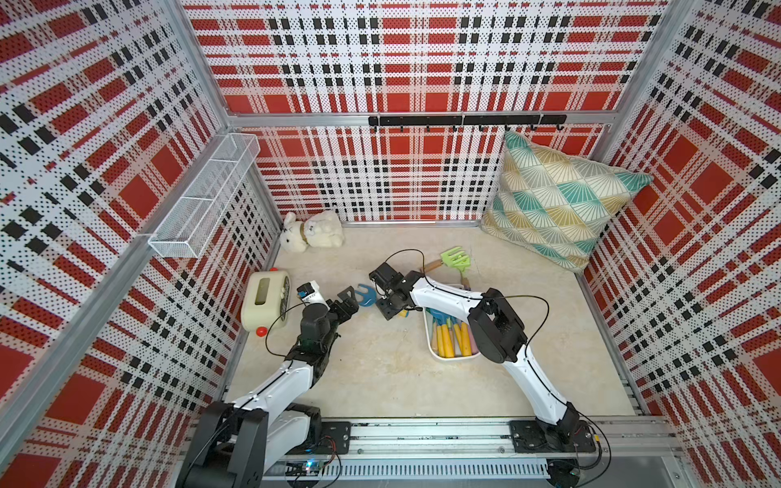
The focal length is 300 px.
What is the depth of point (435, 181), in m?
1.144
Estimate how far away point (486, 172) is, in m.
1.117
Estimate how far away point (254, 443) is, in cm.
40.9
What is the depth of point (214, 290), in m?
0.869
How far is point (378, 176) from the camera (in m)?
1.123
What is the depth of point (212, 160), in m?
0.808
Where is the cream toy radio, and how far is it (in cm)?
(265, 305), 89.2 cm
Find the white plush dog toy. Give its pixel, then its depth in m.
(325, 229), 1.067 m
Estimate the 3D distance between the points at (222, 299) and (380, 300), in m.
0.483
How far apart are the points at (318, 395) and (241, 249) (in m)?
0.554
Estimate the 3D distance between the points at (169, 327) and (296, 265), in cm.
44.4
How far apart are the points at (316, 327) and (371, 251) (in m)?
0.547
